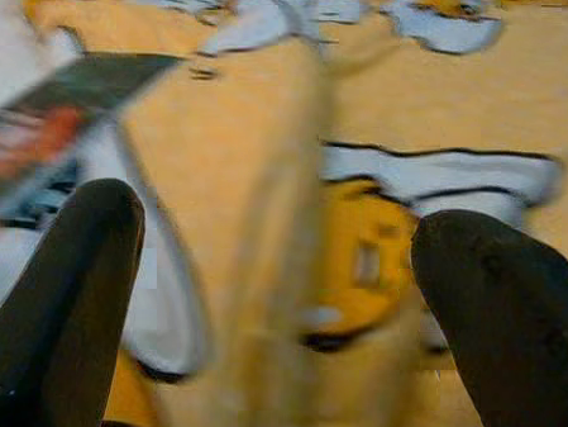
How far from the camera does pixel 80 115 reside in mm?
372

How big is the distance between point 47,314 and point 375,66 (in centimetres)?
46.8

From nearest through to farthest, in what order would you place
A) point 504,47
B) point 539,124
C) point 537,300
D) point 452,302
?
1. point 537,300
2. point 452,302
3. point 539,124
4. point 504,47

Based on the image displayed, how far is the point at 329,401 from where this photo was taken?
306mm

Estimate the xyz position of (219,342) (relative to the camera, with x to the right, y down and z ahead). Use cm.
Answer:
(-3.3, 6.4, 25.8)

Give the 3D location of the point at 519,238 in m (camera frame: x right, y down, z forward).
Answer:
(0.037, 0.004, 0.085)

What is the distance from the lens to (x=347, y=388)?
12.02 inches

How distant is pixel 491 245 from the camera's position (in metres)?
0.085

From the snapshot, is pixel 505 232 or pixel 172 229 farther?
pixel 172 229

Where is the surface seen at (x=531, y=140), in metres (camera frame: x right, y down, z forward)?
(0.179, -0.054, 0.389)

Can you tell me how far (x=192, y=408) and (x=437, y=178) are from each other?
0.216 meters

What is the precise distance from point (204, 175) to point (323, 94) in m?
0.124

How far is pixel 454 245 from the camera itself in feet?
0.307

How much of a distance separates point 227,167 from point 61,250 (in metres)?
0.236

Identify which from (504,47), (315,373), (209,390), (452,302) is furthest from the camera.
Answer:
(504,47)

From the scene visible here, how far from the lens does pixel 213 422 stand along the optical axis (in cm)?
25.4

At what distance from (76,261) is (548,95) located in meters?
0.461

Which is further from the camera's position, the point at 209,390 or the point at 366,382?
the point at 366,382

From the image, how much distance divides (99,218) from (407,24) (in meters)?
0.548

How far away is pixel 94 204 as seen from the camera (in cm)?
8.7

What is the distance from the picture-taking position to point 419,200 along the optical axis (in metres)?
0.343

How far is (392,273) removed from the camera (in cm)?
31.2

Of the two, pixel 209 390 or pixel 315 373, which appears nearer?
pixel 209 390
